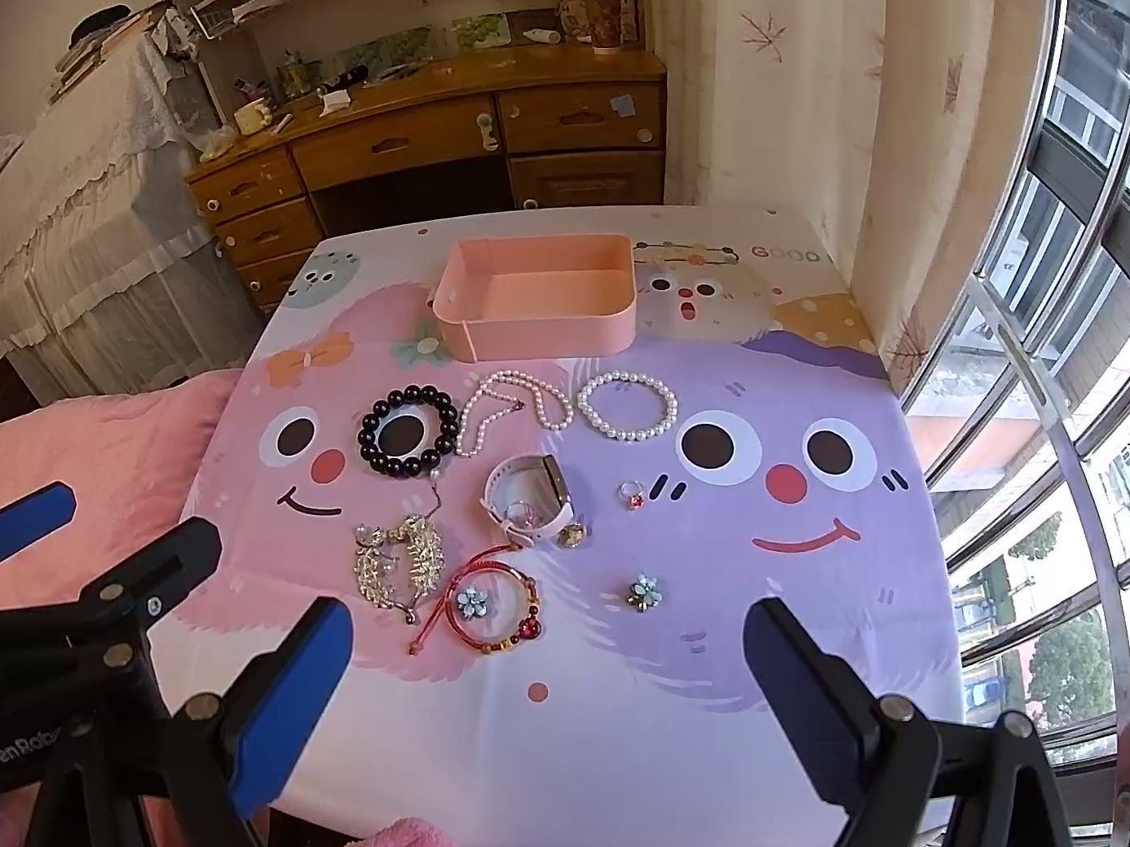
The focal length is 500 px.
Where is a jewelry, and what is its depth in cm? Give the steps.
Position in the image: (598, 422)
Edge pixels: (577, 406), (677, 406)
Span in the image = 677 − 577 = 100 px
Real span ≈ 7.8 cm
Depth = focal length × real span / span in the image = 500 × 7.8 / 100 = 39.0 cm
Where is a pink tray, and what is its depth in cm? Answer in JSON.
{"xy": [516, 297], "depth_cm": 47.2}
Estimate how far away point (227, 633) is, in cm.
32.0
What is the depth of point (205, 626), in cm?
32.5
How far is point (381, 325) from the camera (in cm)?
48.1
